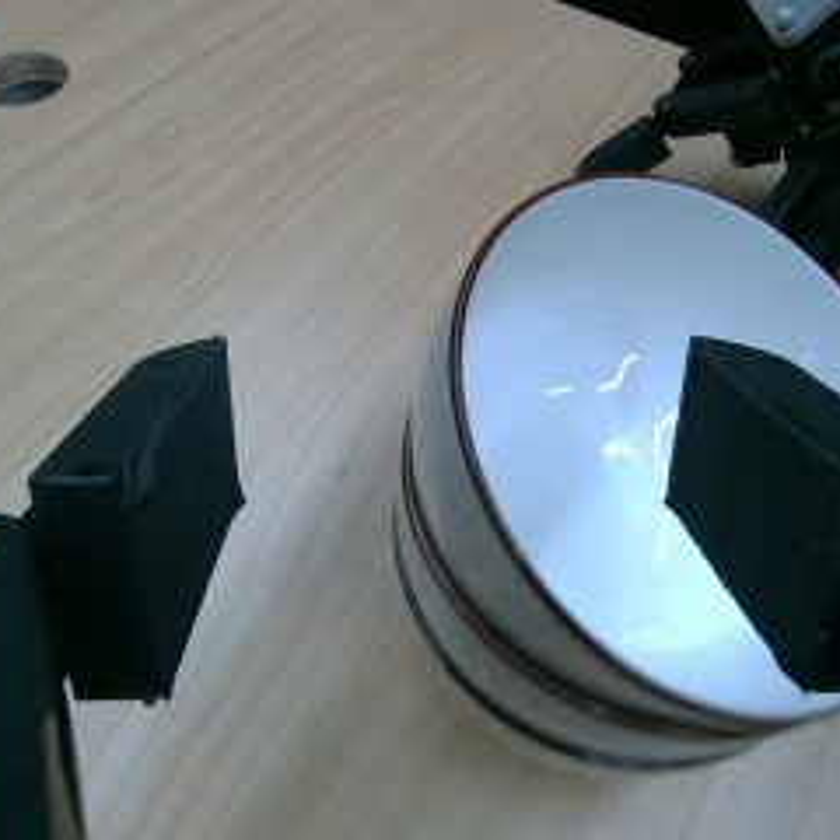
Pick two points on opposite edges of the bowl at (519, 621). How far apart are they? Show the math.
Physical size: about 14.6 cm
Edges: (582, 755), (728, 203)
Apparent size = sqrt((728 - 582)^2 + (755 - 203)^2) = 571 px
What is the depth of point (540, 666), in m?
0.160
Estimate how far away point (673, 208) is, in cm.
20.1
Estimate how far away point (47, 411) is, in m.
0.287
